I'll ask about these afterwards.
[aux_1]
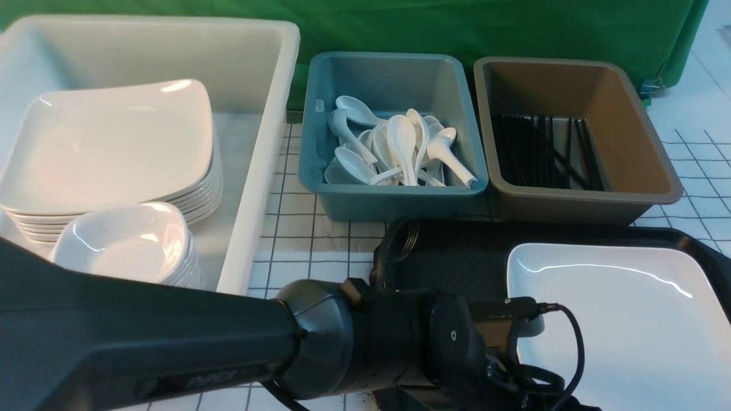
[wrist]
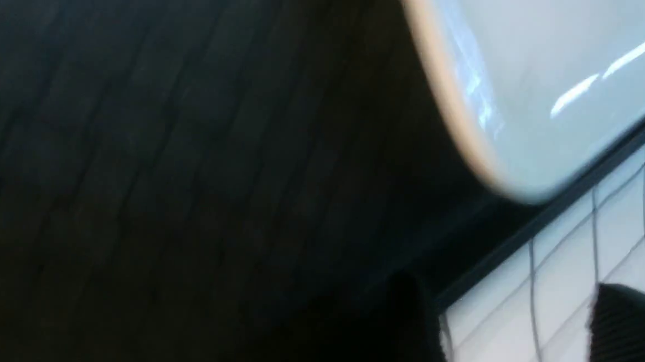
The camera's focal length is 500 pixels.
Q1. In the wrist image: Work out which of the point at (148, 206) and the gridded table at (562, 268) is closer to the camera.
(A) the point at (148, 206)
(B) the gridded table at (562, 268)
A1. A

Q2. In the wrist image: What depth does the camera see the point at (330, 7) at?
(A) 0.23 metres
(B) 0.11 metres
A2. B

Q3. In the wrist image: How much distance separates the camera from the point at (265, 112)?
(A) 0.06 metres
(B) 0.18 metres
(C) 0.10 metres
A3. C

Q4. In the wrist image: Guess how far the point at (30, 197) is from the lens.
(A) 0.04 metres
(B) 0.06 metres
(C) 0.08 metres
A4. C

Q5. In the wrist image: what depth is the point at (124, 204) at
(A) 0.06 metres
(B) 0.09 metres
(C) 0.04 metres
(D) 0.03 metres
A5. B

